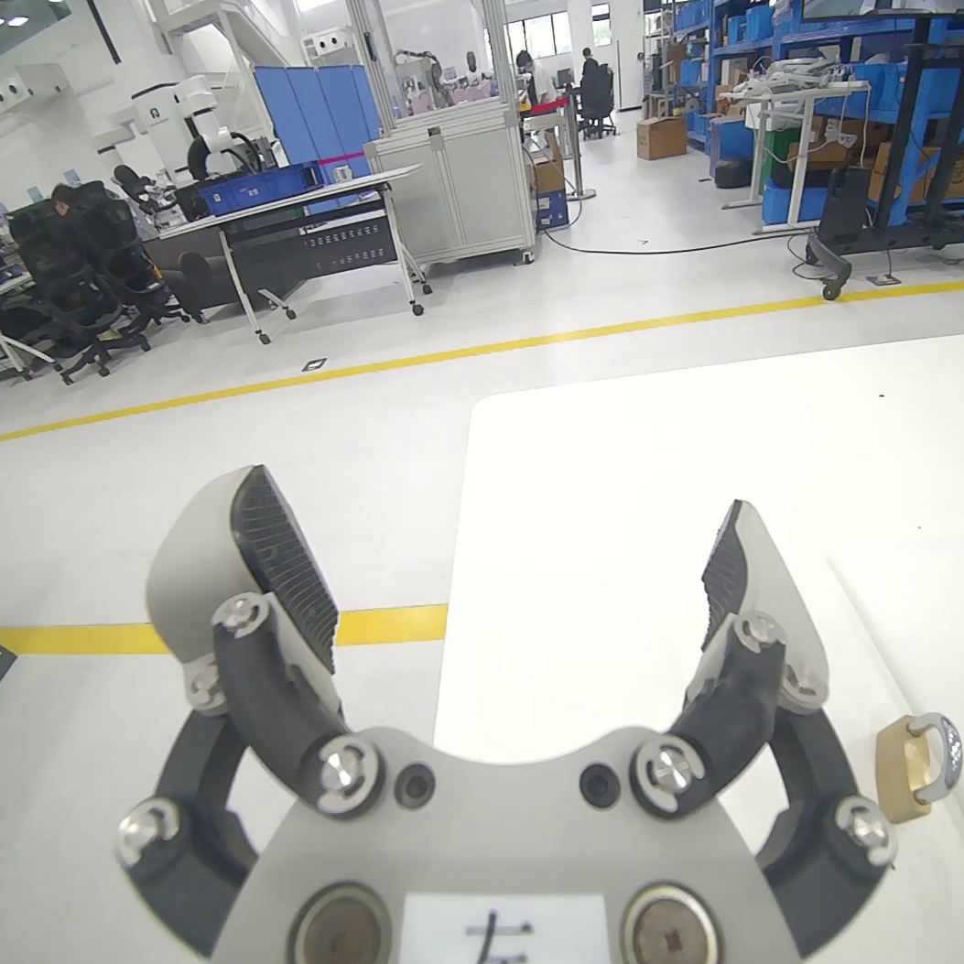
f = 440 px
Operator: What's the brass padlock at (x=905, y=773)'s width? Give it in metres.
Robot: Just about 0.040 metres.
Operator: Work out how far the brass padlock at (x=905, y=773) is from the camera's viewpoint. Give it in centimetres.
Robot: It's 19.4 centimetres away.
